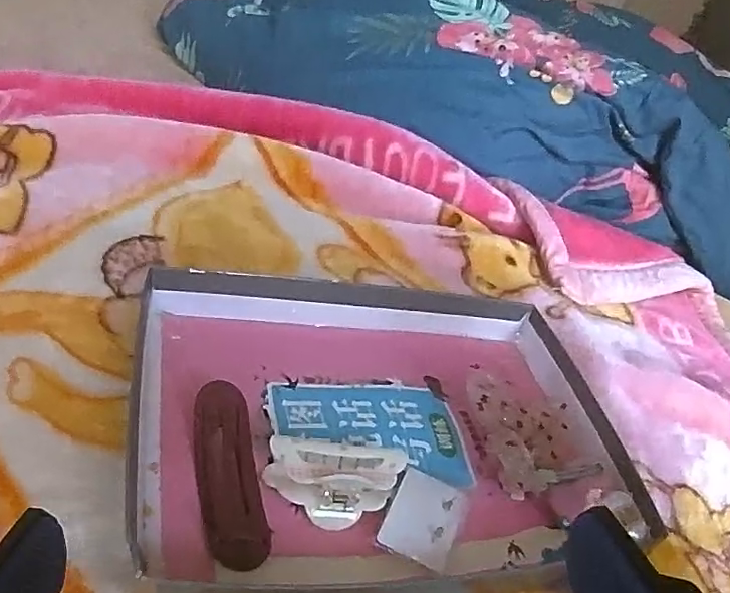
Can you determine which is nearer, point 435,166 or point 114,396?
point 114,396

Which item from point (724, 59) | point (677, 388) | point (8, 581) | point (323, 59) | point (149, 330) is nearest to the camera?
point (8, 581)

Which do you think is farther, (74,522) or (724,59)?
(724,59)

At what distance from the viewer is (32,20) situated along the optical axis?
98.2cm

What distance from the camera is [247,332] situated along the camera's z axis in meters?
0.422

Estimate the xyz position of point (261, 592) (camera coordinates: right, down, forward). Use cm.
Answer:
(-4.3, 12.6, 23.9)

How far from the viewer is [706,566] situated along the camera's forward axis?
14.01 inches

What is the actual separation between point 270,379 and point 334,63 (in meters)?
0.440

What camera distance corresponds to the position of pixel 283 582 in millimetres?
277

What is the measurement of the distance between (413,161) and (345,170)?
0.071 meters

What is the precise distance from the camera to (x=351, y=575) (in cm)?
29.2

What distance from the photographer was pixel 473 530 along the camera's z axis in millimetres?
339

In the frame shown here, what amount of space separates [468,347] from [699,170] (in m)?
0.462

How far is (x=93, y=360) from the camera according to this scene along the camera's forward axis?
0.355 meters

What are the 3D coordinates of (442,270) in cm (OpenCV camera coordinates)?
(7.0, -2.4, 55.9)

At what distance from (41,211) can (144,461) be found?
27.4 cm

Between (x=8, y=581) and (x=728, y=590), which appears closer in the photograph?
(x=8, y=581)

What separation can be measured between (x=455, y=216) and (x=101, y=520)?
459mm

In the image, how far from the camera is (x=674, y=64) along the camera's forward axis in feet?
3.760

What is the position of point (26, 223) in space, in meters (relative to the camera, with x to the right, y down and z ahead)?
(-0.270, -0.064, 0.444)

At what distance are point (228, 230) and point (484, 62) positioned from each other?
0.360 metres

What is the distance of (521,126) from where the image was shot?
0.660 metres

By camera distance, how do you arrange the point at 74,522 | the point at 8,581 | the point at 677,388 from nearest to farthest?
the point at 8,581 < the point at 74,522 < the point at 677,388
